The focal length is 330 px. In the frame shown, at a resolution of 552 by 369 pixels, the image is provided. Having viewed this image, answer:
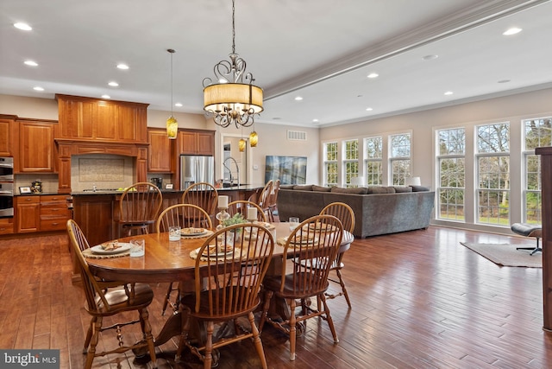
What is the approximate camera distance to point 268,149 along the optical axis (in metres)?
9.81

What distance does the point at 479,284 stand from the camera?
3.60 metres

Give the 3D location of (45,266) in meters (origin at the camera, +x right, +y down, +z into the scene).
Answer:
(-3.05, 1.08, 4.39)

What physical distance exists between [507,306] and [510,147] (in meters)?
4.62

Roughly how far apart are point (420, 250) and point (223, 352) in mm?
3950

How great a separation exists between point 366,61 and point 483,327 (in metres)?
3.34

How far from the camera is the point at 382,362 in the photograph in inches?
84.5

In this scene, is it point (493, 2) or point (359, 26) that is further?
point (359, 26)

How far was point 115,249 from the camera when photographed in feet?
7.15

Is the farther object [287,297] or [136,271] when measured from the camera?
[287,297]

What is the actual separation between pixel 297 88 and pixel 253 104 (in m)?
3.07

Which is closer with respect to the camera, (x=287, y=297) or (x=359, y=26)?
(x=287, y=297)

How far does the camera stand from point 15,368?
2041 mm

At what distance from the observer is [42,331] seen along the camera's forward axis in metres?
2.57

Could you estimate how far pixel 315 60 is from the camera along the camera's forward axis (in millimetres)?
4797

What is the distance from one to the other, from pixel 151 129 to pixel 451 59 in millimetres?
6179

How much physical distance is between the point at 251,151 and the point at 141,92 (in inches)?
140

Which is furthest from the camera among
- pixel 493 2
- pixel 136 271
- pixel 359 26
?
pixel 359 26

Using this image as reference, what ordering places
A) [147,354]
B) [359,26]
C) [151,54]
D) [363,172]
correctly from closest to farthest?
[147,354] < [359,26] < [151,54] < [363,172]

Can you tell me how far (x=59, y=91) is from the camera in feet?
20.7

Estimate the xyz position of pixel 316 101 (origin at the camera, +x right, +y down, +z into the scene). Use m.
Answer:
(0.87, -1.79, 7.19)

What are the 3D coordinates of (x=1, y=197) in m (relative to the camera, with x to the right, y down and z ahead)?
(-5.04, 0.24, 6.09)

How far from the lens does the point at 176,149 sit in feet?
25.7
